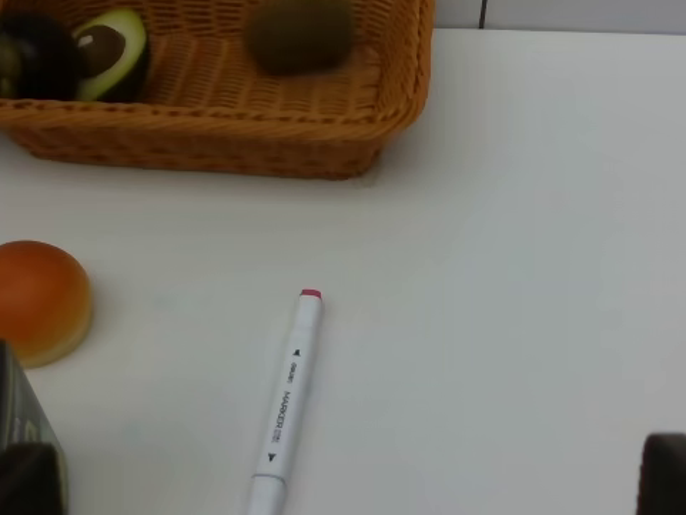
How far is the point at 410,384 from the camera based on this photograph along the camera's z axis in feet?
1.477

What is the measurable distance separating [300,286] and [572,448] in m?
0.172

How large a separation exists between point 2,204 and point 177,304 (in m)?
0.146

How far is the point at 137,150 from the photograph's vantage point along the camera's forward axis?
0.538m

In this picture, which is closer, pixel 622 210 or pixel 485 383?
pixel 485 383

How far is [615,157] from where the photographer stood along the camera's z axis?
0.569m

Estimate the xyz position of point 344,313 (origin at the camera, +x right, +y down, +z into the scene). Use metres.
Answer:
(0.001, 0.031, 0.483)

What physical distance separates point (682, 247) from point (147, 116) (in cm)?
32.1

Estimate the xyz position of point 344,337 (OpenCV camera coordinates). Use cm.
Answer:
(0.1, 4.4, 47.1)

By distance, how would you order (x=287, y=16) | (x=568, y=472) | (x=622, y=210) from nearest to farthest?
(x=568, y=472)
(x=622, y=210)
(x=287, y=16)

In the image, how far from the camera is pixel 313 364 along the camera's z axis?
0.455 meters

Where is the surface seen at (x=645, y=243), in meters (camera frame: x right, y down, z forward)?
(0.179, -0.008, 0.517)

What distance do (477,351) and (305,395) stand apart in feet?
0.315

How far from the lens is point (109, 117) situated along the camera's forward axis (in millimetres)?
491

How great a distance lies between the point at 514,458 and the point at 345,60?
339 millimetres

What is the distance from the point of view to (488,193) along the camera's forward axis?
54.8cm

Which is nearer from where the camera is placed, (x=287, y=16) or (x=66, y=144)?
(x=66, y=144)

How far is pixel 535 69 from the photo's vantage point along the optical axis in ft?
2.082

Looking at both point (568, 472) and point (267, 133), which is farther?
point (267, 133)

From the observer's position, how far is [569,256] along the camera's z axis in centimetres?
51.1

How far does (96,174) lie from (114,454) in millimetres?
211

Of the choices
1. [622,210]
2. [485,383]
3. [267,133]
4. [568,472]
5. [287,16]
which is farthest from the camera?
[287,16]

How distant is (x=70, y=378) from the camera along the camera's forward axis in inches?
17.86
